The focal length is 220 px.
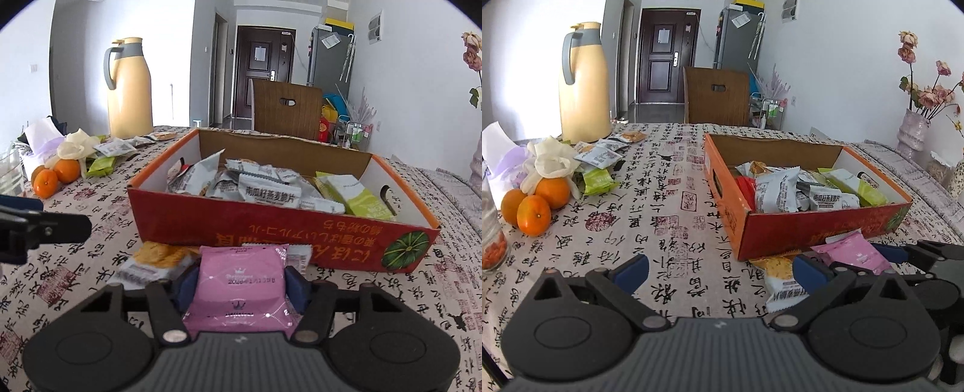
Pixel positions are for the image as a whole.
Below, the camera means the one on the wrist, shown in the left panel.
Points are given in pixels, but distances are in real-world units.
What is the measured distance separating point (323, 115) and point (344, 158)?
2.456m

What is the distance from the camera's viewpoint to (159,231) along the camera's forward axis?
213mm

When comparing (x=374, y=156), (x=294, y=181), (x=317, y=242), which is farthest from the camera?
(x=374, y=156)

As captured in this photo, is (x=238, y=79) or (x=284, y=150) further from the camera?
(x=238, y=79)

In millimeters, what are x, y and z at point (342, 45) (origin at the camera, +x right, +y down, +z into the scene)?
(1306, -2225, 2033)

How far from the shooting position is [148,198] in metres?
0.189

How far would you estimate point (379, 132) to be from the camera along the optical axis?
5.117 feet

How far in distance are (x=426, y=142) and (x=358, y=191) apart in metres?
1.174

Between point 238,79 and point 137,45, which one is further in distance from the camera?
point 238,79

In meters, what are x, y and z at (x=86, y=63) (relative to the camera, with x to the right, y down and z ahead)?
(-2.362, -2.357, 2.172)

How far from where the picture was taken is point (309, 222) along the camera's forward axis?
18.1 cm

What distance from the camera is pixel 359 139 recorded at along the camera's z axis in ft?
5.571

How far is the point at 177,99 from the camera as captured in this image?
2.427 metres

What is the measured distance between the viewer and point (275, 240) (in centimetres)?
19.9

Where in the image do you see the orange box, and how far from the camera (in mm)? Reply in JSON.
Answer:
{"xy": [283, 229], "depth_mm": 190}

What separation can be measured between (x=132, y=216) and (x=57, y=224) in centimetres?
17.5

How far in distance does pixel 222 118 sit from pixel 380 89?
3.011m

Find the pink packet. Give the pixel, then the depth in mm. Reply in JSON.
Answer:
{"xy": [240, 290], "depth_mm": 122}

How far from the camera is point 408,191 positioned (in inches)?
9.40
